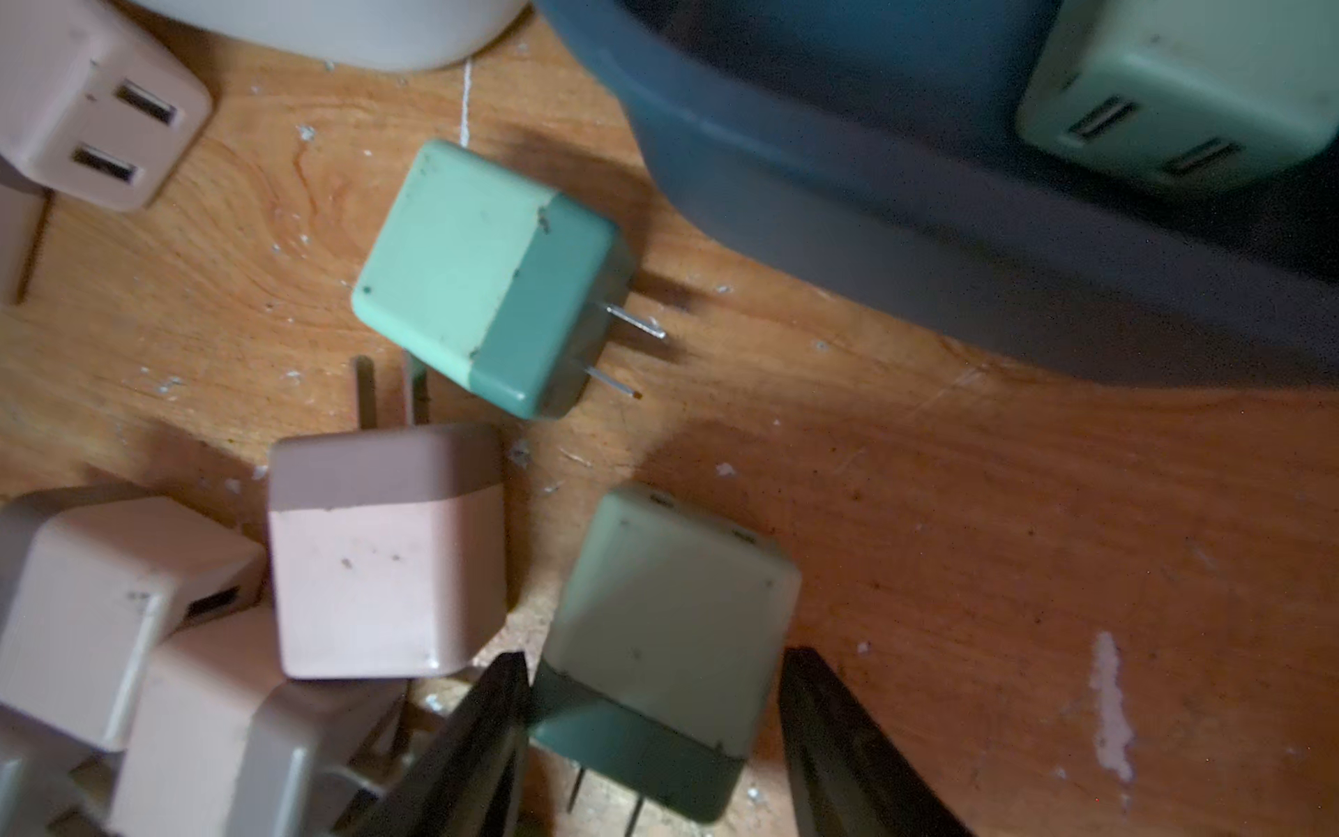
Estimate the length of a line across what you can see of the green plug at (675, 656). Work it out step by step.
True size ≈ 3.9 cm
Endpoints: (556, 609), (769, 694)
Size in pixels = √((769 − 556)² + (694 − 609)²) = 229 px
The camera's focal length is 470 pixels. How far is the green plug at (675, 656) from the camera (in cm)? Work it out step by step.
Depth = focal length × true size ÷ size in pixels = 470 × 3.9 ÷ 229 = 8.0 cm
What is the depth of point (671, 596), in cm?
8.2
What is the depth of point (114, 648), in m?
0.098
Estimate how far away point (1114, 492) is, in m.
0.101
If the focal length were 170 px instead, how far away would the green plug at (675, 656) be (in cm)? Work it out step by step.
Depth = focal length × true size ÷ size in pixels = 170 × 3.9 ÷ 229 = 2.9 cm
